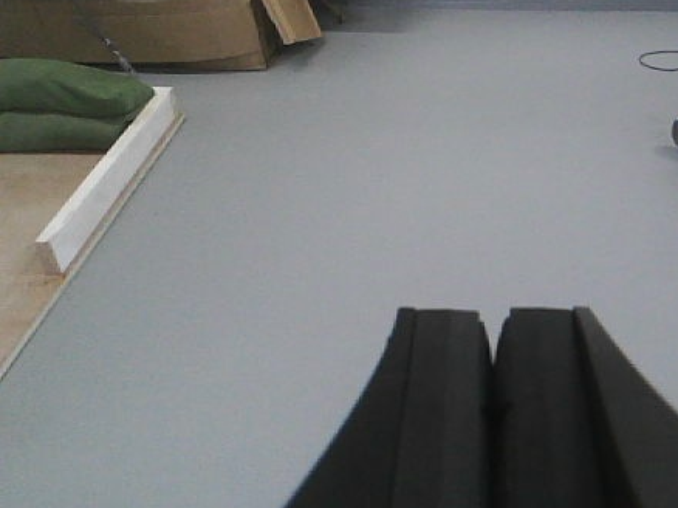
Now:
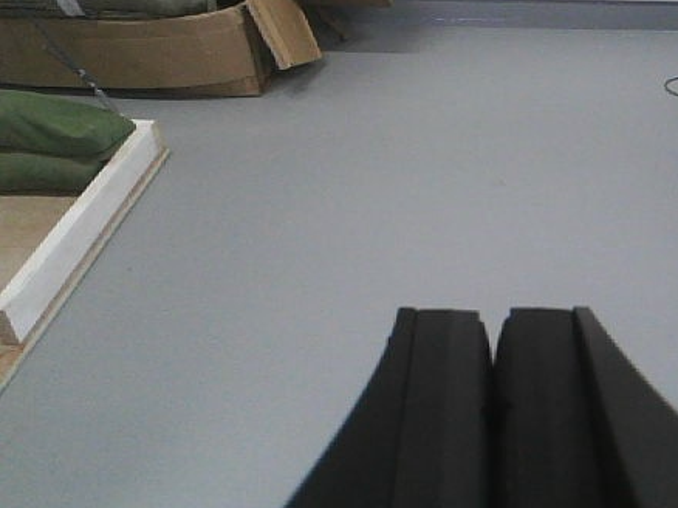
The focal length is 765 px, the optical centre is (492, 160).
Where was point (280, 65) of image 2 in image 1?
[285, 41]
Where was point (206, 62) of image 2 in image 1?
[216, 38]
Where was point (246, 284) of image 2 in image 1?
[262, 225]
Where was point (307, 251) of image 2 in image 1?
[314, 199]
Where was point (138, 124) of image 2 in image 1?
[157, 90]
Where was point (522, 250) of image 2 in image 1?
[507, 196]
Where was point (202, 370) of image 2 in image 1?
[226, 293]
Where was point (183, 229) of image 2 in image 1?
[202, 182]
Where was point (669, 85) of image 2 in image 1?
[643, 59]
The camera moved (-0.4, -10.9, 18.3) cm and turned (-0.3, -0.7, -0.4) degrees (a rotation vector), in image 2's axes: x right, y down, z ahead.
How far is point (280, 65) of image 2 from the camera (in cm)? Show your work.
In image 1: (285, 41)
Lens distortion: small
Corrected for the turn = (285, 41) rotated by (0.3, 0.7, 0.4) degrees = (296, 36)
Parallax in y = 36 - 65 = -29 px
Pixels from centre = 36 - 160 = -124 px
Depth = (focal length * move down - pixels from centre * move ahead) / parallax = (765 * (-10.9) - (-124) * 18.3) / (-29) = (-8338.5 - (-2269.2)) / (-29) = -6069.3 / (-29) = 209.3 cm
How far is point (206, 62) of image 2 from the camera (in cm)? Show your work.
In image 1: (216, 38)
Lens distortion: small
Corrected for the turn = (216, 38) rotated by (0.3, 0.7, 0.4) degrees = (227, 33)
Parallax in y = 33 - 62 = -29 px
Pixels from centre = 33 - 160 = -127 px
Depth = (focal length * move down - pixels from centre * move ahead) / parallax = (765 * (-10.9) - (-127) * 18.3) / (-29) = (-8338.5 - (-2324.1)) / (-29) = -6014.4 / (-29) = 207.4 cm
